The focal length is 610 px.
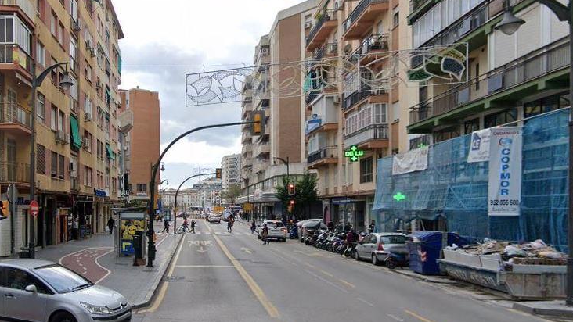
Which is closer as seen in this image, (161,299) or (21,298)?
(21,298)

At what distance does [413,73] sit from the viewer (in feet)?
87.1

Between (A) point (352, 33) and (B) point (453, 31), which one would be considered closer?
(B) point (453, 31)

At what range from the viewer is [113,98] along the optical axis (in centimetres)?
6833

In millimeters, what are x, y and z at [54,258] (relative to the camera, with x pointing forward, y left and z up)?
(29205, 11102, -4660)

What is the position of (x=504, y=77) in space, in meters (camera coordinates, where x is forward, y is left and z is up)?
(23.39, -8.44, 3.23)

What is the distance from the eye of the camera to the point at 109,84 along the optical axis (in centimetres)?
6643

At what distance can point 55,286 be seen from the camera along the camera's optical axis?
10904mm

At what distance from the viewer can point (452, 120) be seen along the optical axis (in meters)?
28.8

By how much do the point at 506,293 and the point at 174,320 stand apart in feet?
31.0

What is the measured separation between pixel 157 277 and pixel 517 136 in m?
13.0

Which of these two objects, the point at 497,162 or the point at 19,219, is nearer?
the point at 497,162

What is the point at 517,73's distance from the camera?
22392mm

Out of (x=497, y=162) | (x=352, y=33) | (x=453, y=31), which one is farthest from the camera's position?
(x=352, y=33)

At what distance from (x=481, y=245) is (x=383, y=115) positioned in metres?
22.0

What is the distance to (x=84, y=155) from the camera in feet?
158

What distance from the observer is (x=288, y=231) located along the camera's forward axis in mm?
55715

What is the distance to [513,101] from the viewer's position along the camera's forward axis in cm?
2350

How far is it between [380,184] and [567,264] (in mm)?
21296

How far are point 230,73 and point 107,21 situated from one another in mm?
48933

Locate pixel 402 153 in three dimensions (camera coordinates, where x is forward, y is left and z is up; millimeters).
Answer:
(32489, -6230, 399)

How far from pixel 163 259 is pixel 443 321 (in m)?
18.6

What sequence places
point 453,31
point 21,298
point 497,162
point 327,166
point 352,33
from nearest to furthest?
point 21,298 → point 497,162 → point 453,31 → point 352,33 → point 327,166
